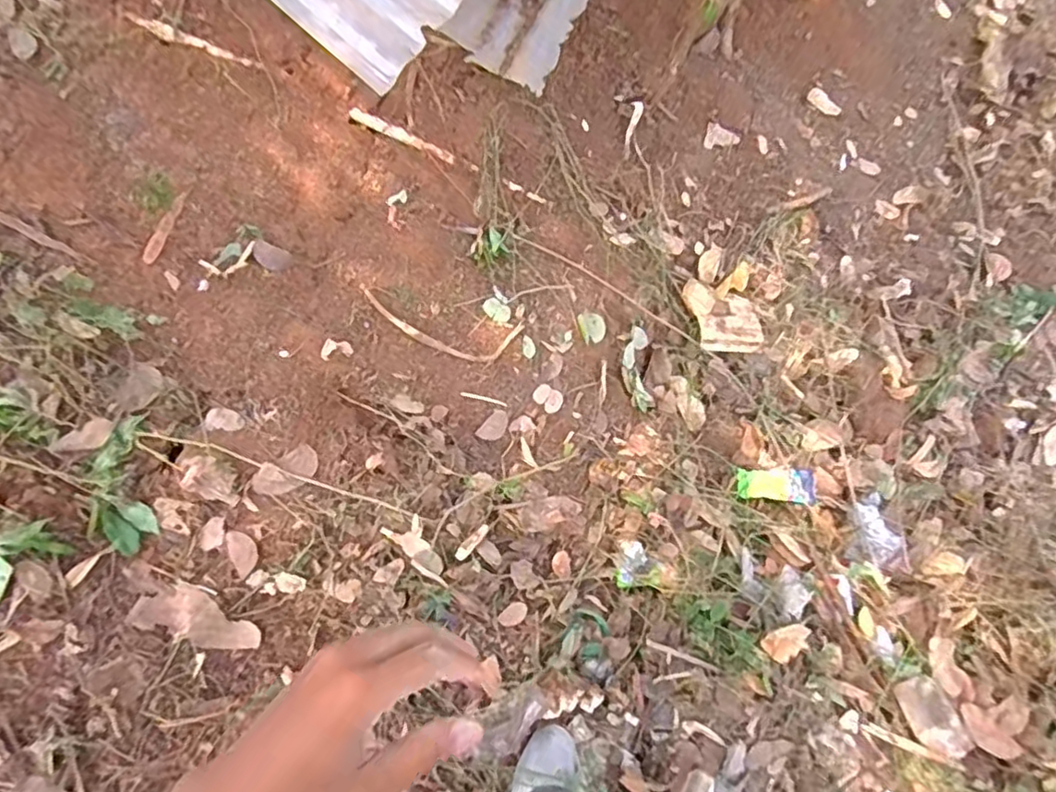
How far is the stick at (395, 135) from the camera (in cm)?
126.7
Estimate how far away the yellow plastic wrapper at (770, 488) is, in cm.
136.7
